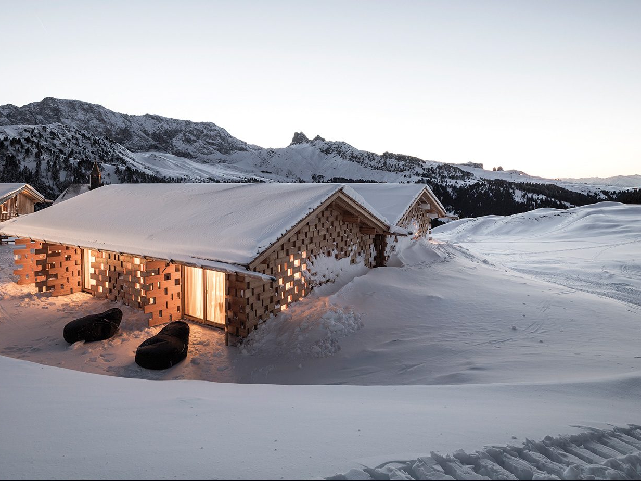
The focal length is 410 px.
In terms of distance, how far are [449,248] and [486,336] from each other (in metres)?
11.9

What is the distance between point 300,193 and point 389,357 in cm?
502

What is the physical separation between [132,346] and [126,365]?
0.91 metres

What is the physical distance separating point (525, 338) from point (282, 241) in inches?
228

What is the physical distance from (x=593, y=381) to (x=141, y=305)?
34.1 feet

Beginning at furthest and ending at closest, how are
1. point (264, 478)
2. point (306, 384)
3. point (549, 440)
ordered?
point (306, 384), point (549, 440), point (264, 478)

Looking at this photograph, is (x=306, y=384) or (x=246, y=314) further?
(x=246, y=314)

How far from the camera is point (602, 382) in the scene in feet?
19.4

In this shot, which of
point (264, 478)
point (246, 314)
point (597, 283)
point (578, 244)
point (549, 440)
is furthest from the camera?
point (578, 244)

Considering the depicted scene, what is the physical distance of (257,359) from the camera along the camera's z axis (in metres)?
8.71

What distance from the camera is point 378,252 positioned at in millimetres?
14282

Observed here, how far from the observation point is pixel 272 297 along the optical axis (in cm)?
975

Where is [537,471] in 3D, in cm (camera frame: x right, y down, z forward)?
(181, 192, 344)

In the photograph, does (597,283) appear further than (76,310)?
Yes

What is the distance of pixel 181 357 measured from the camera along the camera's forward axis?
877 cm

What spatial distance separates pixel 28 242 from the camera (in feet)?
45.1

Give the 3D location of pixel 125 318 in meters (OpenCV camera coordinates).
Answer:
(-5.29, 2.13, 10.86)

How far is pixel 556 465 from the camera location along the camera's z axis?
11.6 feet

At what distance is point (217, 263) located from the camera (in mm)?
8411

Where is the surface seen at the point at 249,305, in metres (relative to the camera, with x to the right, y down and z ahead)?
(-1.62, 1.48, 9.18)

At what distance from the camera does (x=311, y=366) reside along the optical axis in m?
8.37

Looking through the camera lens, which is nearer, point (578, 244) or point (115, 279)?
point (115, 279)

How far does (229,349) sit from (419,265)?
8572 millimetres
